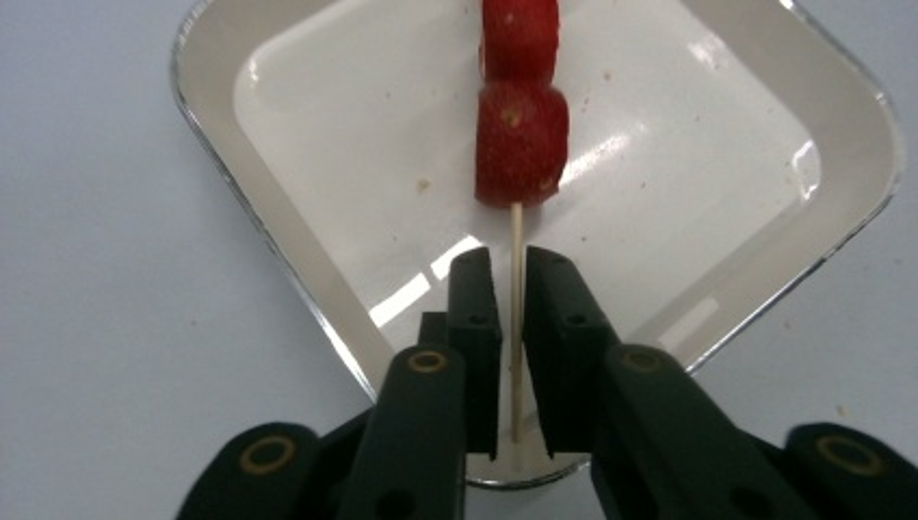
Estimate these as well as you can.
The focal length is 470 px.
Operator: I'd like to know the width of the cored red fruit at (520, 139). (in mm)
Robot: 18 mm.
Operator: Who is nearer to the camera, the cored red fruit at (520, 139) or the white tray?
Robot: The cored red fruit.
